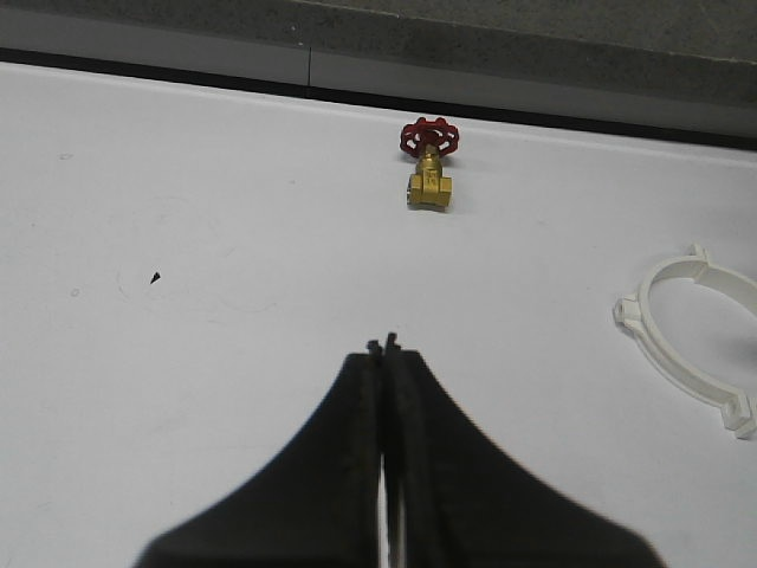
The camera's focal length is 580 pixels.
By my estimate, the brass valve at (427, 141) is 0.505 metres from the camera.
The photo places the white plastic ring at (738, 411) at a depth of 0.384 metres.
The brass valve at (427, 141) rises 0.038 metres from the work surface.
